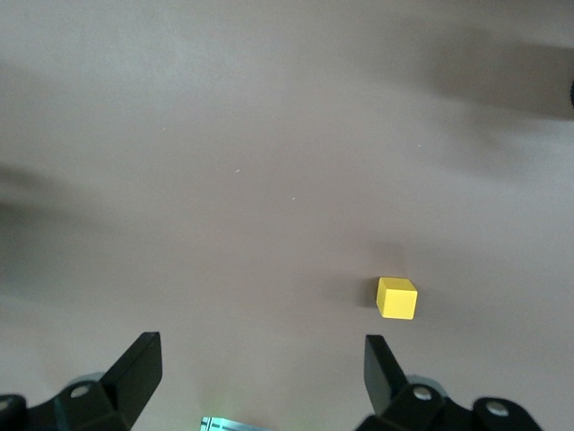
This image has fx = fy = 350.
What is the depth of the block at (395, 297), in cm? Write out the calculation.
Real size ≈ 6.6 cm
Edge pixels: (394, 318), (398, 277)
Size in the image = √((398 - 394)² + (318 - 277)²) = 41 px
Distance = focal length · real size / size in the image = 350 · 6.6 / 41 = 56.3 cm
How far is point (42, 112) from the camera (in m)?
0.546
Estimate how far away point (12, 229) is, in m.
0.594
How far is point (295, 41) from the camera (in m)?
0.509
